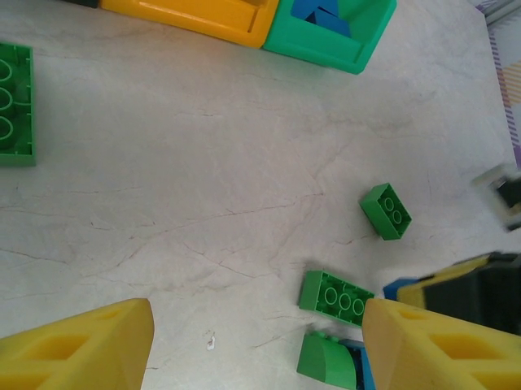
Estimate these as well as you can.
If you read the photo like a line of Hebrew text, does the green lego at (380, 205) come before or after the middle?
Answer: before
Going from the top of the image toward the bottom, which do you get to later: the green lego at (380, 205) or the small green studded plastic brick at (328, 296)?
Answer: the small green studded plastic brick
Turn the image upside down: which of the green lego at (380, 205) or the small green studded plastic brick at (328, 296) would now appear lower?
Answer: the green lego
